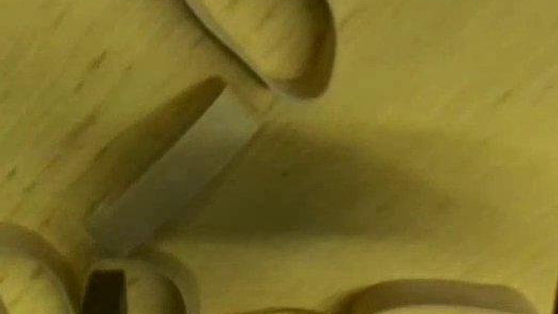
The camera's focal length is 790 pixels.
**Question:** Distance of the surface at <230, 44> from the lens? (Unit: centimetres)
**Answer:** Around 18.7 cm.

**Question:** How distant is the surface at <441, 83> from the surface at <305, 233>? (Unit: centimetres)
**Answer:** About 5.4 cm apart.

**Question:** Does the surface at <132, 130> fall at a range of less than 8 cm from the camera? Reply YES or NO.
**Answer:** NO

**Question:** What is the distance between the camera and the surface at <492, 157>? (Unit: centimetres)
**Answer:** 20.4 cm.

**Question:** Find the depth of the surface at <441, 83>. (Unit: centimetres)
**Answer:** Roughly 19.6 cm from the viewpoint.

**Question:** Can you estimate how far the surface at <132, 130> is from the surface at <230, 44>? (Unit: centimetres)
**Answer:** My estimate is 3.7 cm.

**Question:** Tell me how far it is between the surface at <138, 200> and the surface at <492, 157>. (Unit: centimetres)
**Answer:** It comes to 9.3 cm.

